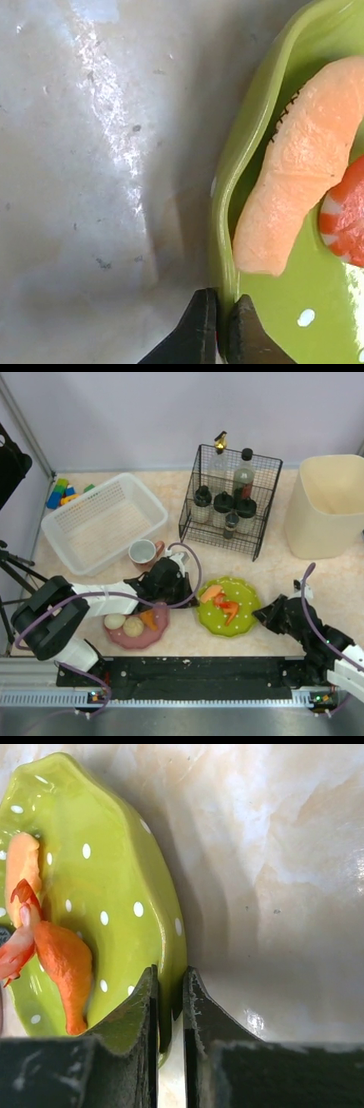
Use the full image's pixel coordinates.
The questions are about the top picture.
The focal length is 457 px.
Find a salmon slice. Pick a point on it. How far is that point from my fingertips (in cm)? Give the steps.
Where the fingertips would meet: at (221, 306), depth ~ 14.9 cm
Salmon slice: at (306, 161), depth ~ 13.7 cm
Ahead = object depth - fingertip depth = 13.7 - 14.9 = -1.2 cm
Right of the fingertips ~ 2.6 cm
Down from the fingertips ~ -4.5 cm
Distance = sqrt(ahead**2 + right**2 + down**2) = sqrt((-1.2)**2 + 2.6**2 + (-4.5)**2) = 5.3 cm
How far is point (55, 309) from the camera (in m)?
0.13
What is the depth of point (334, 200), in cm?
15.3
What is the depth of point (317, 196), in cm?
14.3
